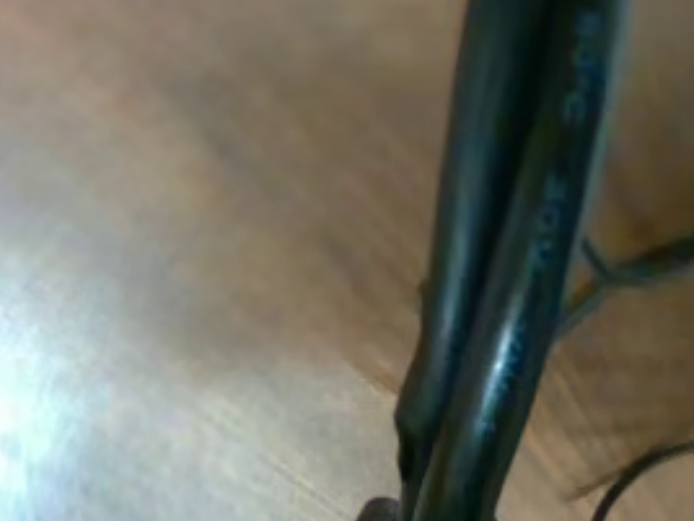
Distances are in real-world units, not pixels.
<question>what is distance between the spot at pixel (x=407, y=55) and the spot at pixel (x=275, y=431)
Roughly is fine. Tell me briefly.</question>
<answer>Just about 14 cm.</answer>
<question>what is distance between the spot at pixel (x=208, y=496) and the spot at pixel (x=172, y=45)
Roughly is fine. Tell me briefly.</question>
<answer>Just about 16 cm.</answer>
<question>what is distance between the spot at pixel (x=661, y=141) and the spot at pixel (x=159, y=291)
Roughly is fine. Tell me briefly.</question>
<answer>Just about 18 cm.</answer>
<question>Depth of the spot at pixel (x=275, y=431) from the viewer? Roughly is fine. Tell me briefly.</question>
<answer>Maybe 29 cm.</answer>
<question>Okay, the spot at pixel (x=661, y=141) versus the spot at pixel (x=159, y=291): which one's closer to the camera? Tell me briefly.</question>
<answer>Going with the spot at pixel (x=159, y=291).</answer>
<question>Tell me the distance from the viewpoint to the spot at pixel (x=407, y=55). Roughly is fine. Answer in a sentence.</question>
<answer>Its depth is about 23 cm.</answer>
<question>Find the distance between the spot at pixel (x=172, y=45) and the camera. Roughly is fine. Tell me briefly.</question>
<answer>21 cm, roughly.</answer>
